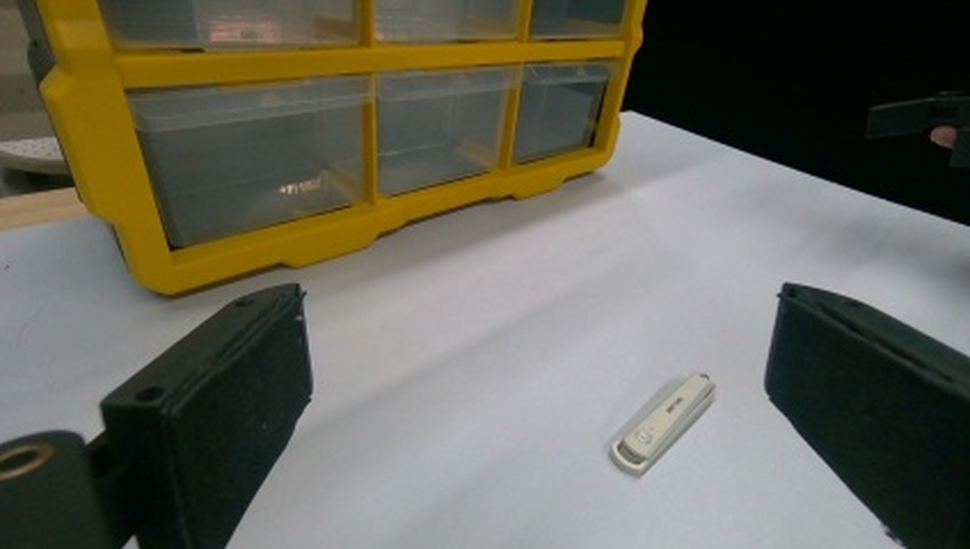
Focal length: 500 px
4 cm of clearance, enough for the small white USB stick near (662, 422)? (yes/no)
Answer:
Yes.
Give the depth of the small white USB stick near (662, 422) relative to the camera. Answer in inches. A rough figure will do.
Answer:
Looks like 9 in.
